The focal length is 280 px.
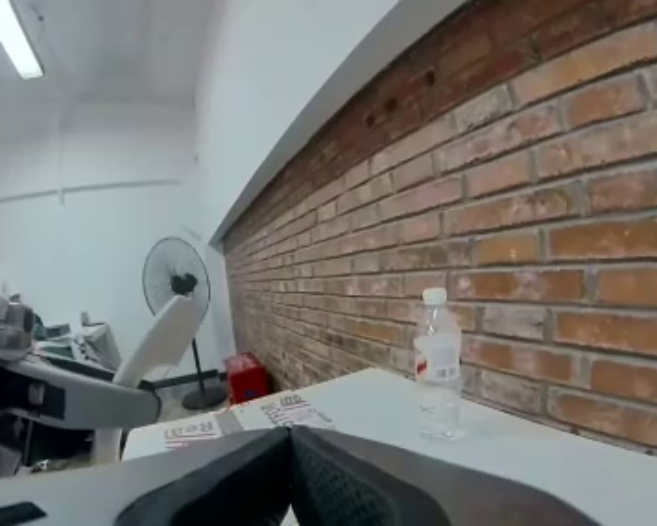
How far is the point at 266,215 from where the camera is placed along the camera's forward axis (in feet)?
4.61

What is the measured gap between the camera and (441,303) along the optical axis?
37.5 cm

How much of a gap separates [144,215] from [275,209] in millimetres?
1973

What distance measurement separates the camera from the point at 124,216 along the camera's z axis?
2.34 meters

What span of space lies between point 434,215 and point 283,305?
92.2 cm

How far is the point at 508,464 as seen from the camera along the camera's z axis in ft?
0.94

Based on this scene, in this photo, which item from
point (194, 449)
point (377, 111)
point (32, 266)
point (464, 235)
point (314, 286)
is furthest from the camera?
point (32, 266)

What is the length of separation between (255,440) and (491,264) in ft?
1.55

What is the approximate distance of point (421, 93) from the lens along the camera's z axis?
53.1 cm

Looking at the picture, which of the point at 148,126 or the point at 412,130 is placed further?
the point at 148,126

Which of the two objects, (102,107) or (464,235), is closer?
(464,235)

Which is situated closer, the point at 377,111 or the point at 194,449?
the point at 194,449

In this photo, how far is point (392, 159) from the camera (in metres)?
0.63

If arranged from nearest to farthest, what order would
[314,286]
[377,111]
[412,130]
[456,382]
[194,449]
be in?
1. [194,449]
2. [456,382]
3. [412,130]
4. [377,111]
5. [314,286]

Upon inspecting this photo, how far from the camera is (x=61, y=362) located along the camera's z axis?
0.15m

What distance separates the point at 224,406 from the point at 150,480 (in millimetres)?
2362

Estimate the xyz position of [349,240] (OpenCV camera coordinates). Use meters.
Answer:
(0.061, -0.063, 0.800)

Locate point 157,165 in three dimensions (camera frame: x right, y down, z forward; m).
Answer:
(-1.743, -1.064, 2.535)

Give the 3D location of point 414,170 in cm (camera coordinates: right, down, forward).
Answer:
(18.1, -19.4, 57.7)

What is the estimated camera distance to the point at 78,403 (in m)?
0.12

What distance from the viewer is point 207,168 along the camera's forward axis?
2.14 metres

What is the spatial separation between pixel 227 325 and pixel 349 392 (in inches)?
93.77

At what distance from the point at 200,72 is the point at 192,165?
945 mm
